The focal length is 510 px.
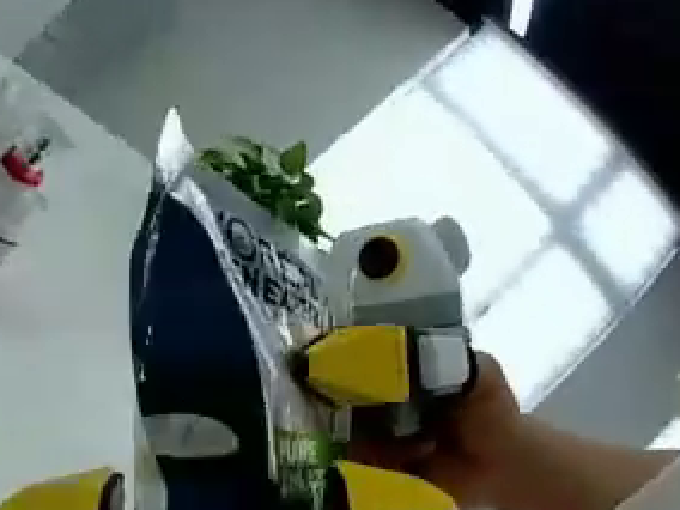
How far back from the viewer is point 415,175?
2.715m

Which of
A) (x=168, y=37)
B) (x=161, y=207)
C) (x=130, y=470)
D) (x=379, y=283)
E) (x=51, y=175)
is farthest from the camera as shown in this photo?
(x=168, y=37)

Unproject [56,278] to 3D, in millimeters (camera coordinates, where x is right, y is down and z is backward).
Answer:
(-322, 30, -515)

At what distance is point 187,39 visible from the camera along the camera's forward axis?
2938mm

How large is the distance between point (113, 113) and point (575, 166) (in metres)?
2.823

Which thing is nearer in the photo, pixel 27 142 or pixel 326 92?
pixel 27 142

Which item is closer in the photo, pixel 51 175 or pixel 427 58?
pixel 51 175

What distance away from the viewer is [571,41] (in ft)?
8.353

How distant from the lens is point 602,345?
8.124 feet

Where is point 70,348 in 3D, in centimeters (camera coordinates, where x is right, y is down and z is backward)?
(-26.4, 9.6, -44.7)

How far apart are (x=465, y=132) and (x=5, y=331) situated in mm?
2669

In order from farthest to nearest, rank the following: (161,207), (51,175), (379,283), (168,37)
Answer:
(168,37) > (51,175) > (379,283) > (161,207)

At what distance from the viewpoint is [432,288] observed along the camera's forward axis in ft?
0.836

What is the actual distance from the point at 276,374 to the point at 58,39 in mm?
3858

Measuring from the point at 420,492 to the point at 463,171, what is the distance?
8.948ft

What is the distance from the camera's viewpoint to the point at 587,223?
2584mm

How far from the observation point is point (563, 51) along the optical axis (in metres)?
2.651

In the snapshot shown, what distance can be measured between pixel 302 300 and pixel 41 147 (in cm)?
30.1

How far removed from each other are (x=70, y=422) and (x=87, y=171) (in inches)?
26.99

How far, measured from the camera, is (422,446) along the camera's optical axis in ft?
0.804

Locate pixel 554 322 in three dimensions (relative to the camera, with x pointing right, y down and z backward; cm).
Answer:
(116.0, 35.0, -252.3)

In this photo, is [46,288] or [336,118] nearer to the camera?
[46,288]

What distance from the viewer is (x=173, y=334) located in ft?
0.327
